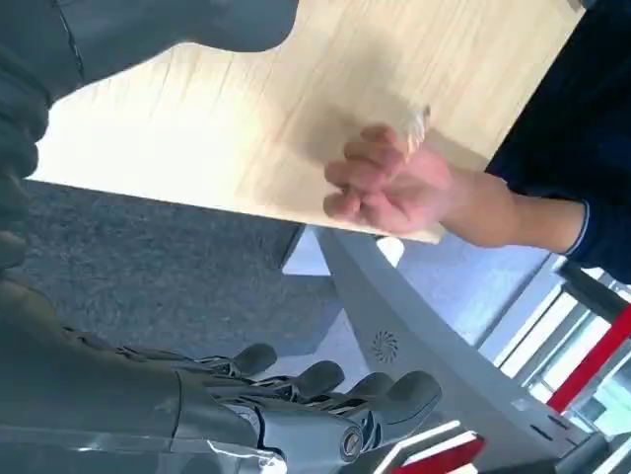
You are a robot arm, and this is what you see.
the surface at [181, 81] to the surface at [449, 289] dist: 7.8 feet
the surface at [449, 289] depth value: 8.0 feet
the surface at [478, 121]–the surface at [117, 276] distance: 3.5 feet
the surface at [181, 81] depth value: 0.9 feet
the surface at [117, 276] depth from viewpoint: 4.0 feet
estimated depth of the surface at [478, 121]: 1.6 feet
